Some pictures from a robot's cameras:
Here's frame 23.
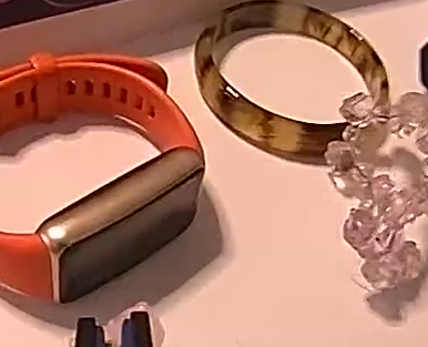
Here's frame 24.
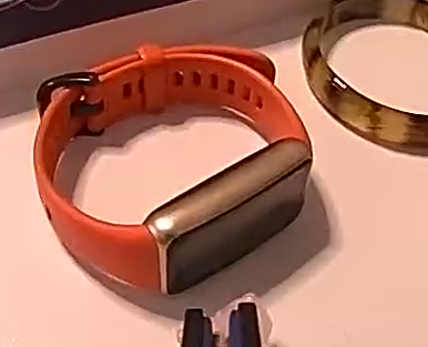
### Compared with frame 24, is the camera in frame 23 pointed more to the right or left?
Right

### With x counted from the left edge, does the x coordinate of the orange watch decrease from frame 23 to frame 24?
No

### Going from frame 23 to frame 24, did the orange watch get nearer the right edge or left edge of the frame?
Right edge

